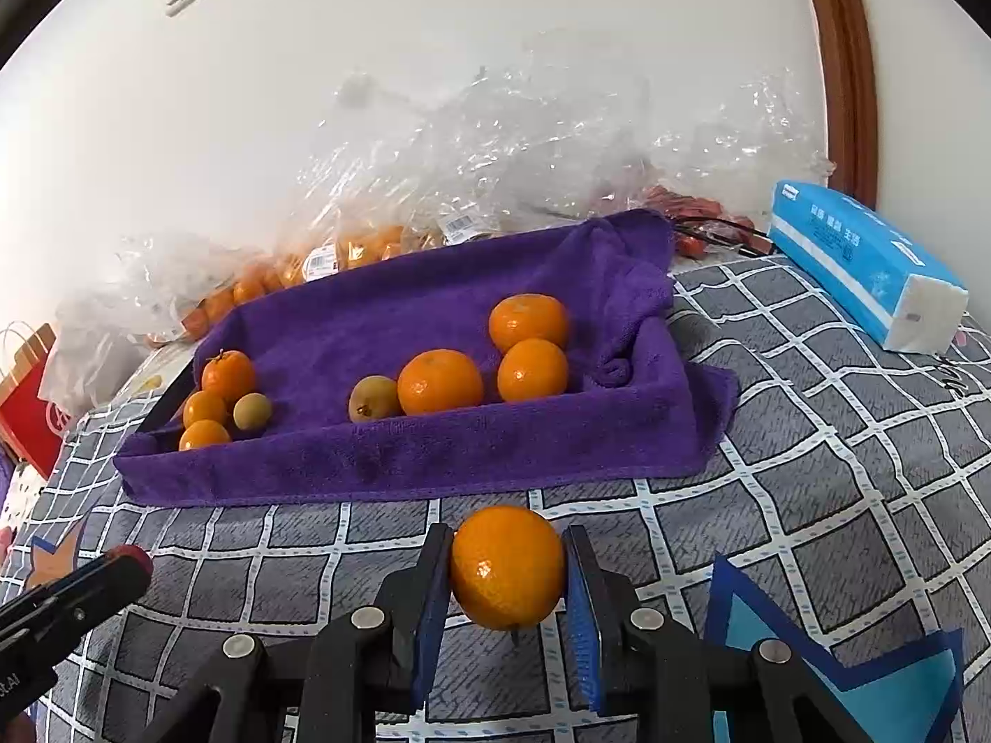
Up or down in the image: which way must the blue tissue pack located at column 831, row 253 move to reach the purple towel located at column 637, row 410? Down.
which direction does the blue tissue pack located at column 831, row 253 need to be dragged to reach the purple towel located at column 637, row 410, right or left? Left.
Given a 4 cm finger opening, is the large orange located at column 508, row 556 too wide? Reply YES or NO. NO.
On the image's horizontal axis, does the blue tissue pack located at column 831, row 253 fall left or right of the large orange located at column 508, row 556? Right.
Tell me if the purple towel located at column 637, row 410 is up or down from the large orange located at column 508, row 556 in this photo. Up.
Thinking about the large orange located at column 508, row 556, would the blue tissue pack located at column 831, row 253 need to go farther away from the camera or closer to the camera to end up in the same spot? Closer.
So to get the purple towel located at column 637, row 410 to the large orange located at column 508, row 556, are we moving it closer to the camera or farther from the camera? Closer.
